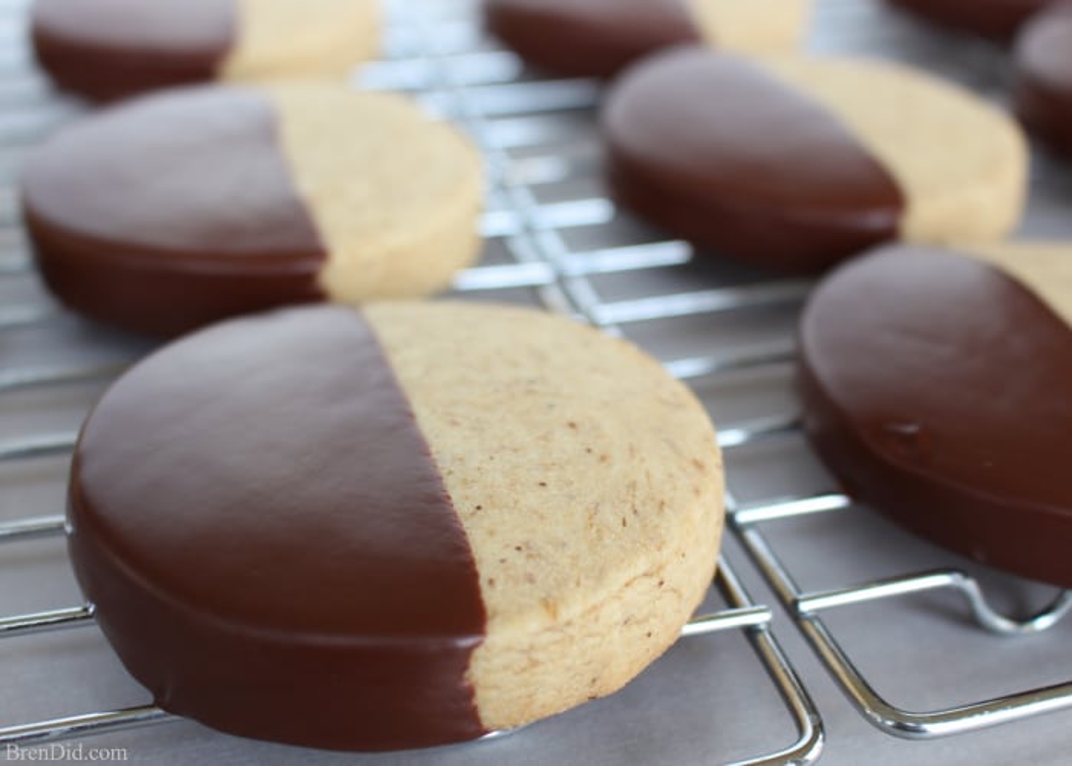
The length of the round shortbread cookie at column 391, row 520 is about 64 mm.
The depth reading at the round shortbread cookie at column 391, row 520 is 185 mm.
